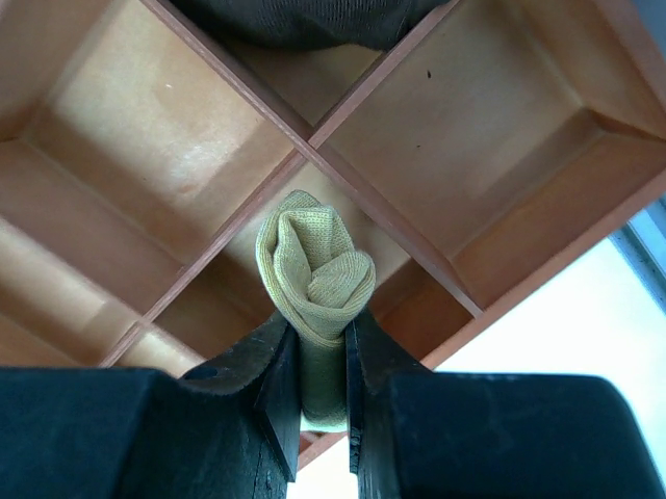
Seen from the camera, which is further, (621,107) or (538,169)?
(538,169)

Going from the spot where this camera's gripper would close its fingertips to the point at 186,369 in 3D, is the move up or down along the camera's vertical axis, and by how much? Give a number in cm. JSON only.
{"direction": "down", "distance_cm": 4.3}

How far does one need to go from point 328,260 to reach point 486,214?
8.5 cm

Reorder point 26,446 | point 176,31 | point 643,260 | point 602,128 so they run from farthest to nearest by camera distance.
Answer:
1. point 643,260
2. point 602,128
3. point 176,31
4. point 26,446

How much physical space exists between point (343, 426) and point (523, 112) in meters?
0.14

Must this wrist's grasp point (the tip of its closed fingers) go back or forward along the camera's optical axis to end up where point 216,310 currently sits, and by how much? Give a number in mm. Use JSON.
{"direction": "forward", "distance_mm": 27}

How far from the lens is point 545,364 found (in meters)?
0.21

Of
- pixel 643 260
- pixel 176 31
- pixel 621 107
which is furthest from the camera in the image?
pixel 643 260

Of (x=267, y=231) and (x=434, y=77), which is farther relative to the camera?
(x=434, y=77)

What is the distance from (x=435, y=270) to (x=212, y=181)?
0.10m

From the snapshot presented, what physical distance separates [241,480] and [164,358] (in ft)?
0.53

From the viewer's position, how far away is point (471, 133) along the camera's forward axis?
0.16m

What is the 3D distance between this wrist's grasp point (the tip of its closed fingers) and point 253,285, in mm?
53

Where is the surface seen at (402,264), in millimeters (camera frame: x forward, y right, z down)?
(186, 28, 8)

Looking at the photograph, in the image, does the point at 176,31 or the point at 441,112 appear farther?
the point at 441,112

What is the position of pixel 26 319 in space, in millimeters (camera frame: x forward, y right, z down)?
(194, -151, 35)

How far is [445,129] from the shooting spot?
16.3 cm

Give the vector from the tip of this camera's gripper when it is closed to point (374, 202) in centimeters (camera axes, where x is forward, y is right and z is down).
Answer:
(-1.1, 1.6, -3.4)

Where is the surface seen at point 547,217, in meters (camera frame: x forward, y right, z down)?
(0.153, 0.078, -0.011)

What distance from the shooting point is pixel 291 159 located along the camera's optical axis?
0.401 ft

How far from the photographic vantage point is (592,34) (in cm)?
12.0

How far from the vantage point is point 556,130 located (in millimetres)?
164

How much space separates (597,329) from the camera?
204 mm

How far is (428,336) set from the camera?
16.0cm

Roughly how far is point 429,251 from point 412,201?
0.03 meters

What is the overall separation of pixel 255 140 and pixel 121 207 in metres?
0.07

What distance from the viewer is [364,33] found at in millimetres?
122
